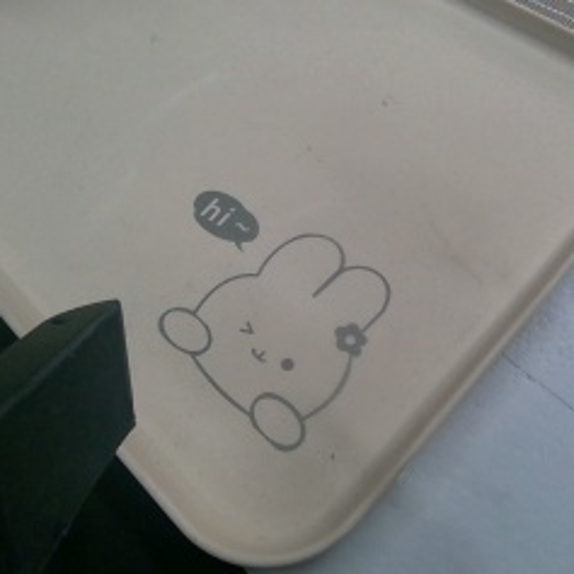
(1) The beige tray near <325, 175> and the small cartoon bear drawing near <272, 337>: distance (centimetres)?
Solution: About 7.7 cm
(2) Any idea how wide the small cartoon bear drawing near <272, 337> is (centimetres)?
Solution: About 6.6 cm
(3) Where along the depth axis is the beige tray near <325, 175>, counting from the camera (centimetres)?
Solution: About 22.3 cm
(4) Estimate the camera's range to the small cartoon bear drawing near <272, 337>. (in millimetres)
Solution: About 187 mm
